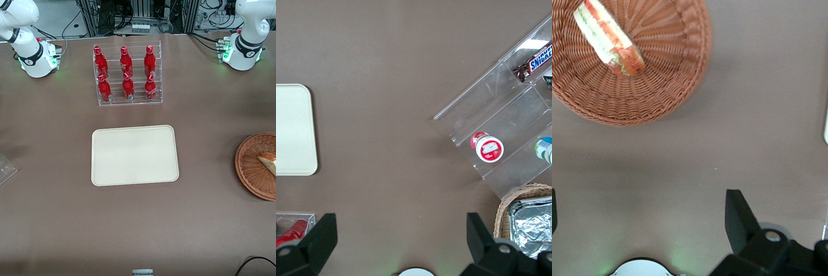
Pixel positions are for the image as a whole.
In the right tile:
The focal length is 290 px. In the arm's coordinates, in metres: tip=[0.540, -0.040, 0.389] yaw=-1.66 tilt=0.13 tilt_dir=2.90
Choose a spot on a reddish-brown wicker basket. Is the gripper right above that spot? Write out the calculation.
Reddish-brown wicker basket: pixel (670, 75)
Where the gripper would land: (660, 70)
Offset right in the picture ≈ 0.018 m
Offset up in the picture ≈ -0.009 m
Picture right, in the arm's axes = (cos(yaw), sin(yaw)) = (cos(-1.66), sin(-1.66)) = (-0.089, -0.996)
Picture up, in the arm's axes = (-sin(yaw), cos(yaw)) = (0.996, -0.089)
Move = offset right · picture right + offset up · picture up = 0.018 · (-0.089, -0.996) + (-0.009) · (0.996, -0.089) = (-0.011, -0.017) m
Target = tip + move = (0.540, -0.040) + (-0.011, -0.017) = (0.529, -0.057) m
Distance to move = √((-0.011)² + (-0.017)²) = 0.02025 m
Lined up (within 0.02 m)? 0.02025 ≥ 0.02, so no
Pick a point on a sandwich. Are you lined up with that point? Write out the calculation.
Sandwich: pixel (608, 37)
Where the gripper would land: (660, 70)
Offset right in the picture ≈ -0.071 m
Offset up in the picture ≈ 0.066 m
Picture right, in the arm's axes = (cos(yaw), sin(yaw)) = (cos(-1.66), sin(-1.66)) = (-0.089, -0.996)
Picture up, in the arm's axes = (-sin(yaw), cos(yaw)) = (0.996, -0.089)
Move = offset right · picture right + offset up · picture up = -0.071 · (-0.089, -0.996) + 0.066 · (0.996, -0.089) = (0.072, 0.065) m
Target = tip + move = (0.540, -0.040) + (0.072, 0.065) = (0.612, 0.025) m
Distance to move = √(0.072² + 0.065²) = 0.097 m
Lined up (within 0.02 m)? 0.097 ≥ 0.02, so no
